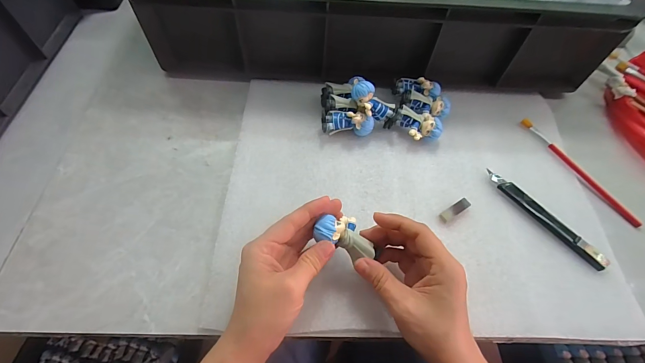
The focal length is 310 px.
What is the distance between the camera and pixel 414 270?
279 millimetres

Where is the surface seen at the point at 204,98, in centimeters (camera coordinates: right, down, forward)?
(-15.6, -11.1, 41.3)

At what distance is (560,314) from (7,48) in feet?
2.188

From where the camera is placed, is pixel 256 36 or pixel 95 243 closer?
pixel 95 243

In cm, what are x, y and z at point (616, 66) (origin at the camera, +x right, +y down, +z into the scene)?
(44.5, -17.4, 47.1)

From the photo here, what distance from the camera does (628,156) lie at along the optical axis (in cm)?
40.2

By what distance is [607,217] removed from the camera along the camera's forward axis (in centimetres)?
35.0

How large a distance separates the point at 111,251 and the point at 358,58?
0.365 meters

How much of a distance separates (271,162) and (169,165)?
11.6 cm

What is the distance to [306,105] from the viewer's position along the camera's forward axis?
1.365 ft

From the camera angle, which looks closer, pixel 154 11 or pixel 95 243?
pixel 95 243

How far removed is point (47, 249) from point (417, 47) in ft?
1.507

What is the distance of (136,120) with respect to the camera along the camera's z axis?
390 millimetres

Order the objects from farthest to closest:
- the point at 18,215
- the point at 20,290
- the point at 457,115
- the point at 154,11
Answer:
1. the point at 457,115
2. the point at 154,11
3. the point at 18,215
4. the point at 20,290

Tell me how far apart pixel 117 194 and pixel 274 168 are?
0.169m

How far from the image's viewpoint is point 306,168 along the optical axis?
36.1 cm

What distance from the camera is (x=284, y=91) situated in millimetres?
427

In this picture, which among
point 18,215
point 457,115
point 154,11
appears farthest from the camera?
point 457,115

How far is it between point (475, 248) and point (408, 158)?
125mm

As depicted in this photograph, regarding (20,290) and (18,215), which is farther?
(18,215)

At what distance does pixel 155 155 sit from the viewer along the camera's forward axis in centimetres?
36.3

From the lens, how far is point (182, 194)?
339mm

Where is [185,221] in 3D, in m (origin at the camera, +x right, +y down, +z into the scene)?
(-0.142, 0.041, 0.324)
